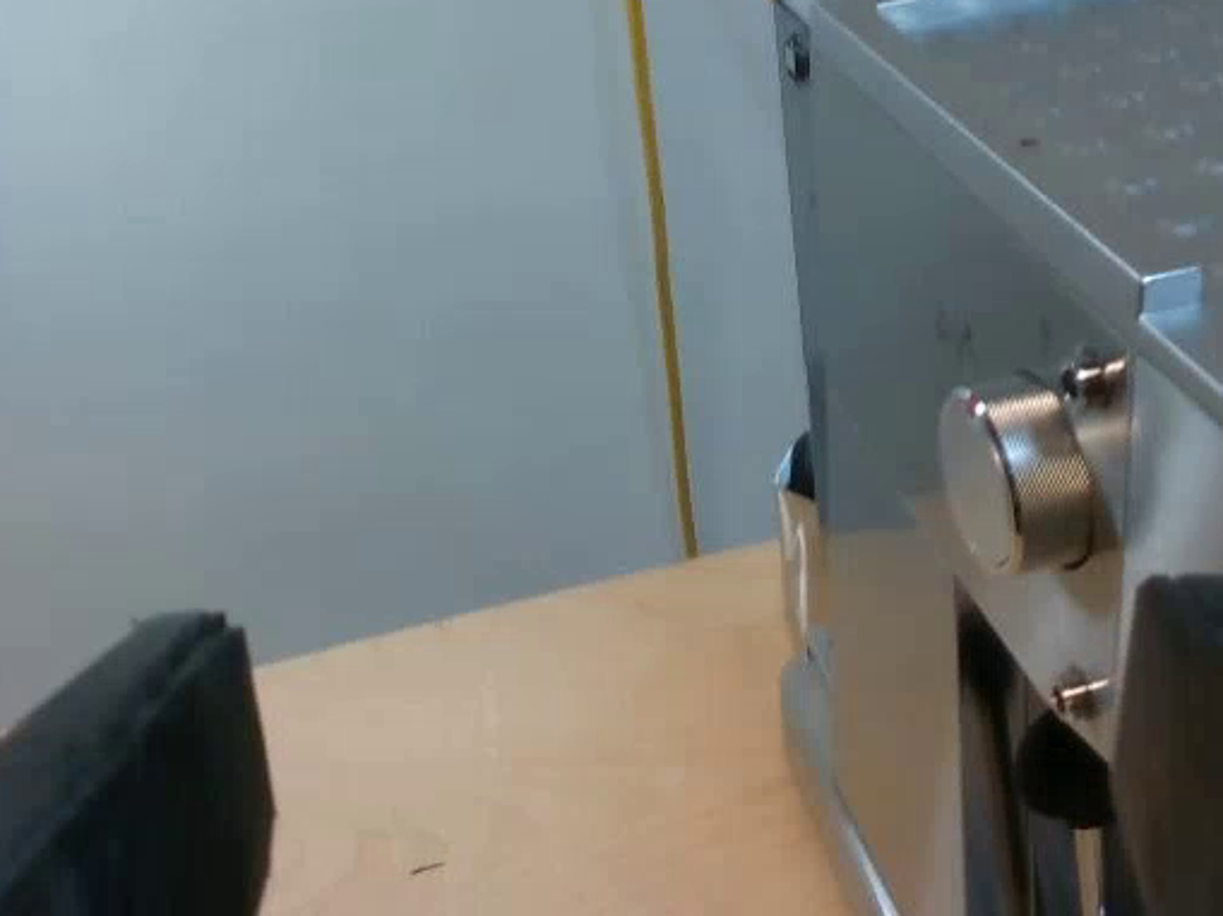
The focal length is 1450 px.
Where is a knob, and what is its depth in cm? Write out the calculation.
Pixel: (1015, 465)
Opposite edges: (1001, 381), (1034, 568)
Size in the image = √((1034 − 1001)² + (568 − 381)²) = 190 px
True size ≈ 3.5 cm
Depth = focal length × true size ÷ size in the image = 1450 × 3.5 ÷ 190 = 26.7 cm
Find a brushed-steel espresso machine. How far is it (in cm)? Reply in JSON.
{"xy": [1089, 128], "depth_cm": 29.0}
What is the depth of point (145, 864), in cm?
9.6
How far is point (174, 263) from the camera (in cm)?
105.8
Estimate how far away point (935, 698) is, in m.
0.378
